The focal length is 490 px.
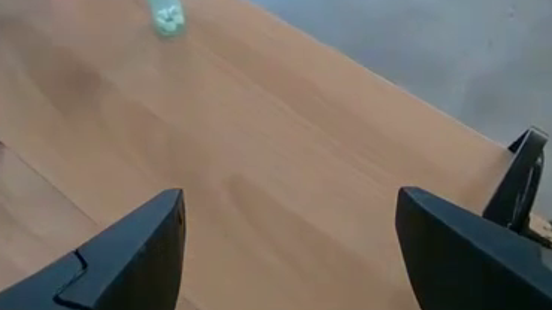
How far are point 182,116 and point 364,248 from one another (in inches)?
5.81

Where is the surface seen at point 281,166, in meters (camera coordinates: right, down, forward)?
(0.003, 0.007, 0.320)

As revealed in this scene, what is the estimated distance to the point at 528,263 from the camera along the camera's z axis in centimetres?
7.3

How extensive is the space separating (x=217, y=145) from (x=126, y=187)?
6.5cm

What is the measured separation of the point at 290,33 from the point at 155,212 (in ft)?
0.960

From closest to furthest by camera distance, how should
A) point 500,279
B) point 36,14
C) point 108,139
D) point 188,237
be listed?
point 500,279 → point 188,237 → point 108,139 → point 36,14

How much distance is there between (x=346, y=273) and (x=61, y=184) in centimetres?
18.9

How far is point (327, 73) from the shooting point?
34.9cm

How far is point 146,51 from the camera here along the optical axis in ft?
1.166

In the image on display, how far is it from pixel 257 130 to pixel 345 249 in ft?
0.317

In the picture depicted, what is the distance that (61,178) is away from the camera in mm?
314

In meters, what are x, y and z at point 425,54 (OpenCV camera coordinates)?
(0.465, -0.315, 1.522)

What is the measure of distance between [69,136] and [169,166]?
74 mm

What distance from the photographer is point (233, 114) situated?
335 mm

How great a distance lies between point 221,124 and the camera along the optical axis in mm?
332

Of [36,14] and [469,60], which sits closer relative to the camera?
[36,14]

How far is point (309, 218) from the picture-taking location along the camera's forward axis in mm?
307

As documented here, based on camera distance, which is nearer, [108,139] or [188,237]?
[188,237]

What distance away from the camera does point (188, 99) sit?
0.340 meters

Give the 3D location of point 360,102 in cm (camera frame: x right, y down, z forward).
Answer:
(5.8, -3.7, 33.9)

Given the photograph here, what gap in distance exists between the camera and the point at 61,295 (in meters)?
0.061

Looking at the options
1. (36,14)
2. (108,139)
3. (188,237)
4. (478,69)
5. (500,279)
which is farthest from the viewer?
(478,69)

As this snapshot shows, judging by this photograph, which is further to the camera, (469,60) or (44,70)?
(469,60)
